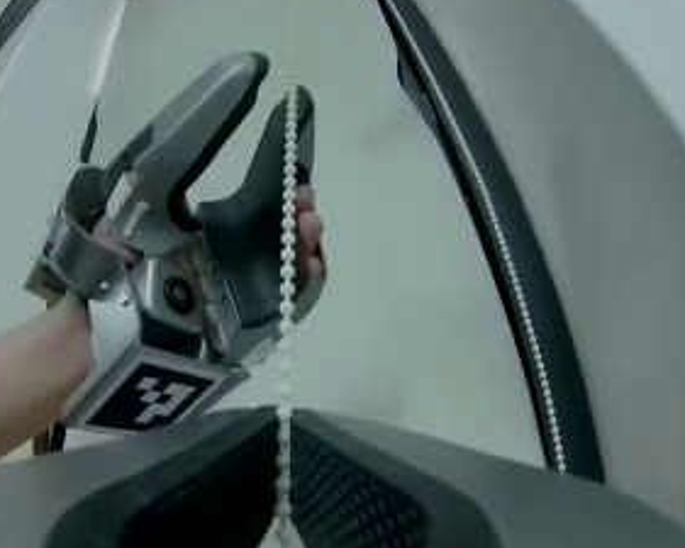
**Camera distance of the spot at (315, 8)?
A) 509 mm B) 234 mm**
A) 509 mm

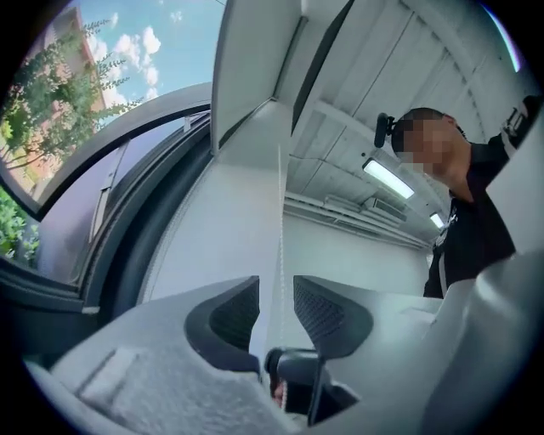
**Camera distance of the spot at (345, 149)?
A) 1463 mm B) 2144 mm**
A) 1463 mm

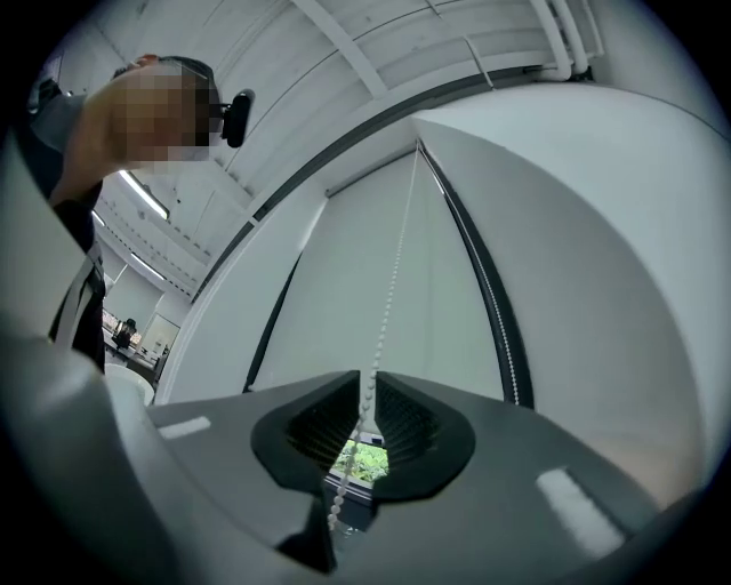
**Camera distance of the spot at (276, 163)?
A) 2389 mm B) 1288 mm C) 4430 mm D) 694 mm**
B) 1288 mm

